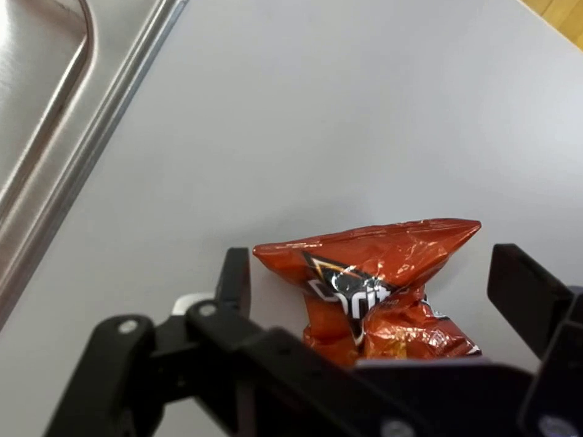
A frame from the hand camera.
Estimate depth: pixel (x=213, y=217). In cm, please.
Somewhere near 31.8 cm.
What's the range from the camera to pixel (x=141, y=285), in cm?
About 32.6 cm from the camera.
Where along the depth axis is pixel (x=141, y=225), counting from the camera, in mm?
Pixel (x=141, y=225) sits about 315 mm away.
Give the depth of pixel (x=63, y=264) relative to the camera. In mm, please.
Around 318 mm.
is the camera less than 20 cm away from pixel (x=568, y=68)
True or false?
false
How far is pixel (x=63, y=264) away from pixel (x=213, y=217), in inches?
The distance is about 4.4 in.
